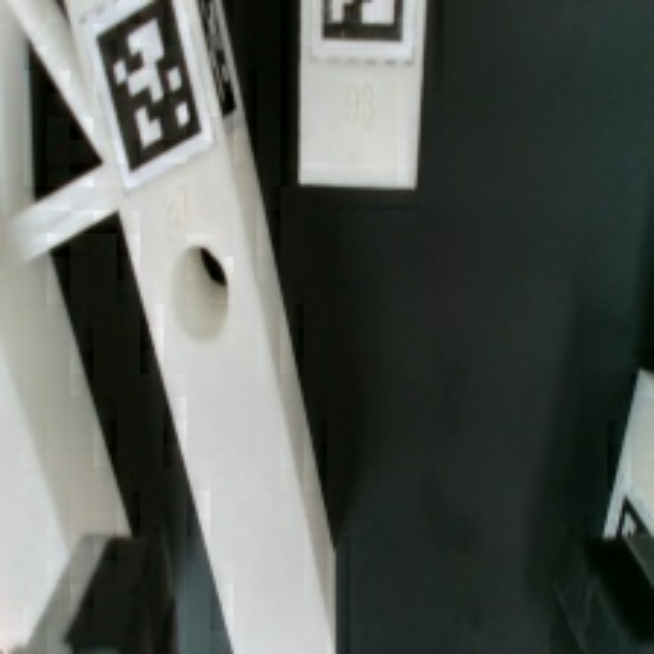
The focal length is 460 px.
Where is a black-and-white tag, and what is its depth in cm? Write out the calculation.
Location: (141, 51)
Opposite edges: (104, 99), (198, 76)
Apparent size = sqrt((198 - 104)^2 + (99 - 76)^2) = 97 px
Real size: about 2.3 cm
Distance from the camera = focal length * real size / apparent size = 460 * 2.3 / 97 = 10.9 cm
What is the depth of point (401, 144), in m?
0.12
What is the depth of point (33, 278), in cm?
13.8
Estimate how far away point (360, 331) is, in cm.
15.9
